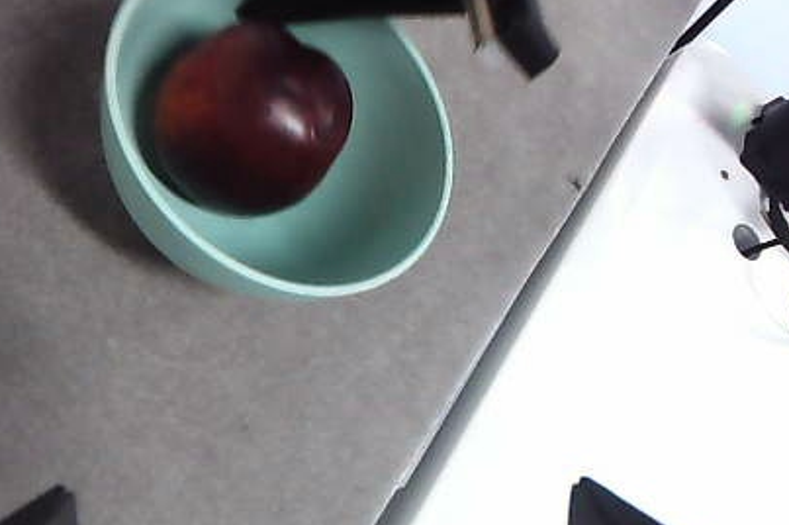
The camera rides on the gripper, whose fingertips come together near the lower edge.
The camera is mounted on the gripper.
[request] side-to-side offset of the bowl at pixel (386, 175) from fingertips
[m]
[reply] 0.021 to the right
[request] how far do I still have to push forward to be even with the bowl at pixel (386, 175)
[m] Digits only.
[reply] 0.215
